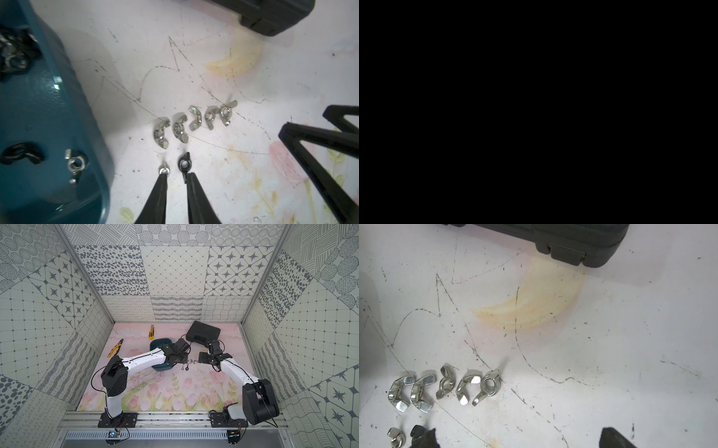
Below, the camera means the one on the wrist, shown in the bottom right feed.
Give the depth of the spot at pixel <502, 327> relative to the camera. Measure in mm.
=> 185 mm
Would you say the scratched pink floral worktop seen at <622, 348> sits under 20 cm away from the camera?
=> Yes
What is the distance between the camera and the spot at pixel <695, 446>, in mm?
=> 160 mm
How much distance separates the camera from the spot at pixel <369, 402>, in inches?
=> 7.4 in
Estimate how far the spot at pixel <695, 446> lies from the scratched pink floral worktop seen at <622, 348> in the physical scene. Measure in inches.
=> 3.6 in
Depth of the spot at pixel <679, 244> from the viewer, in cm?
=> 18.0 cm
